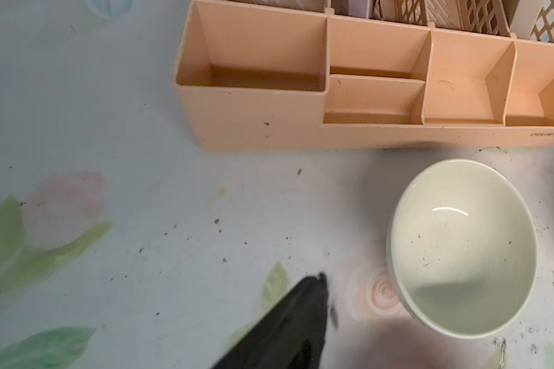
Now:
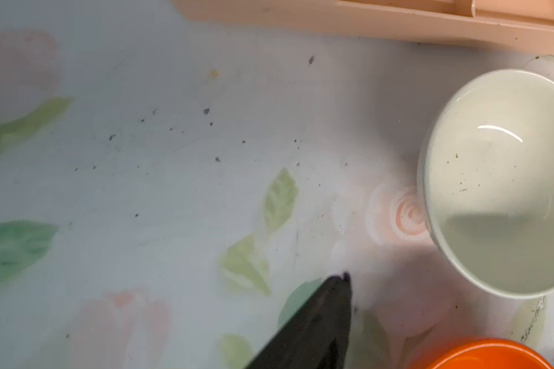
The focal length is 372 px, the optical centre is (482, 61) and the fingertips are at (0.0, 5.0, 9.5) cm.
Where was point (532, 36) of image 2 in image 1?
[471, 133]
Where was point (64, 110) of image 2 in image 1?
[106, 232]
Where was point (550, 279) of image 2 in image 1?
[499, 323]
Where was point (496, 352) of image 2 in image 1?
out of view
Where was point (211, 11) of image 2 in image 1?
[225, 143]
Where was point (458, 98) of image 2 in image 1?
[412, 188]
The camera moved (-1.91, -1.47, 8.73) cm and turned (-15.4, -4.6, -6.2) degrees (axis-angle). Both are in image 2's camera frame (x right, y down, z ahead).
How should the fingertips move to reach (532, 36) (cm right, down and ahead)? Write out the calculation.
In image 1: (471, 133)
Lens distortion: small
With the camera's turn undone = (471, 133) rotated by (15.4, 4.6, 6.2) degrees = (499, 32)
Shift in x = 499 - 532 = -33 px
Pixels from centre = 499 - 482 = 17 px
Depth = (focal length * move right - pixels from centre * move ahead) / shift = (372 * (-1.91) - 17 * 8.73) / (-33) = (-710.52 - 148.41) / (-33) = -858.93 / (-33) = 26.0 cm
Right of the camera = (x - centre x) * depth / focal length = (532 - 482) * 26.0 / 372 = 3.5 cm
Down from the camera = (y - centre y) * depth / focal length = (36 - 61) * 26.0 / 372 = -1.7 cm
Offset = (right, down, depth) - fingertips = (3.5, -1.7, 26.0) - (0.0, 5.0, 9.5) = (3.5, -6.7, 16.5) cm
If I closed now, would that point be between the fingertips? no
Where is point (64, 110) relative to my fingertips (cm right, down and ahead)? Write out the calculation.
In image 1: (106, 232)
Lens distortion: small
With the camera's turn undone = (106, 232) rotated by (15.4, 4.6, 6.2) degrees = (174, 81)
Shift in x = 174 - 64 = 110 px
Pixels from centre = 174 - 482 = -308 px
Depth = (focal length * move right - pixels from centre * move ahead) / shift = (372 * (-1.91) - (-308) * 8.73) / 110 = (-710.52 - (-2688.84)) / 110 = 1978.32 / 110 = 18.0 cm
Right of the camera ~ -20.3 cm
Down from the camera ~ 2.2 cm
Offset = (right, down, depth) - fingertips = (-20.3, 2.2, 18.0) - (0.0, 5.0, 9.5) = (-20.3, -2.8, 8.5) cm
If I closed now, would that point be between the fingertips? no
